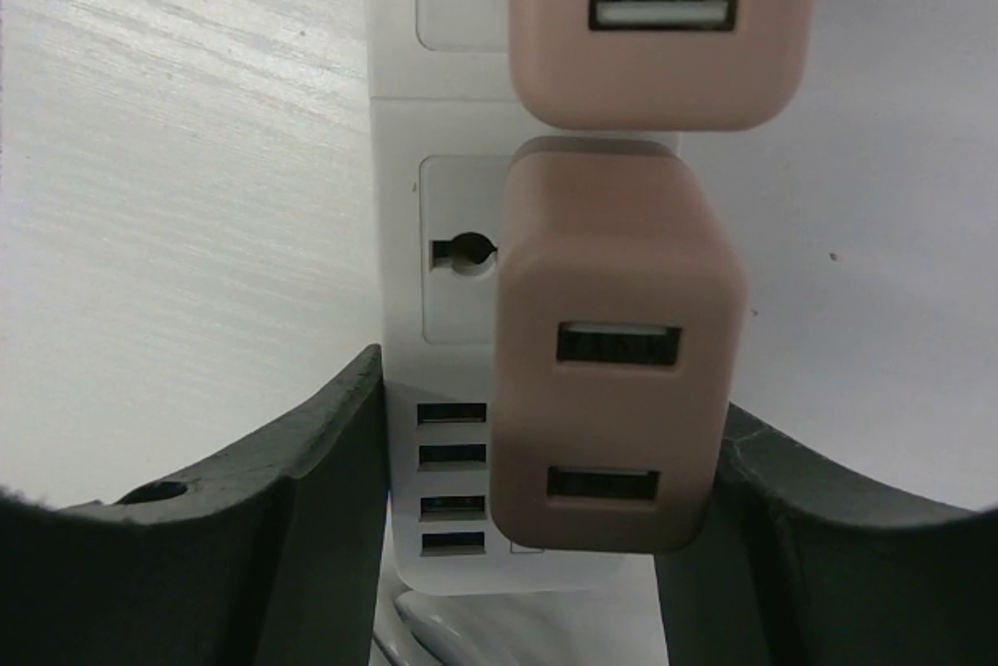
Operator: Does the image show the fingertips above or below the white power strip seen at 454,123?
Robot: below
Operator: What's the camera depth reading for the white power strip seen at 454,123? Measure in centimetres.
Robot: 10.5
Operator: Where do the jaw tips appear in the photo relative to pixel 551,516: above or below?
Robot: above
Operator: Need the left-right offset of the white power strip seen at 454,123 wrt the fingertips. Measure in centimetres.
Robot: 0.9 to the left
